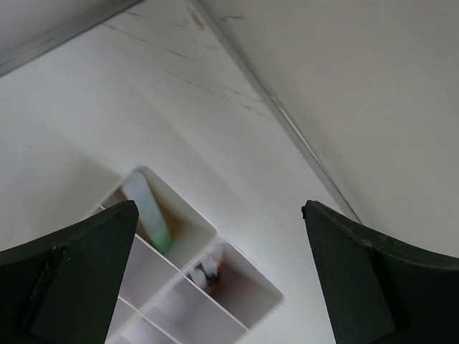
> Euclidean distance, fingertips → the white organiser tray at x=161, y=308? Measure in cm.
26.2 centimeters
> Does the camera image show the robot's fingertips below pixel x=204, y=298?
no
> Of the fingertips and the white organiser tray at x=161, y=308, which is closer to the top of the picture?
the fingertips
